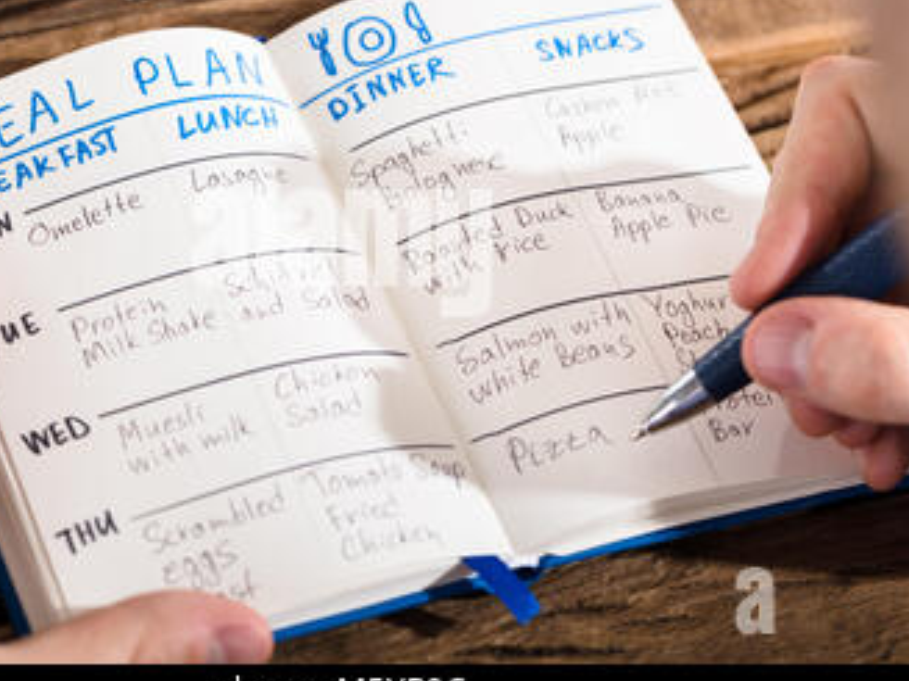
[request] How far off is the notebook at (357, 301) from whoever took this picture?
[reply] It's 47.9 cm away.
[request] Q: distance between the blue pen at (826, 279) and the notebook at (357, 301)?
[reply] My estimate is 10.7 cm.
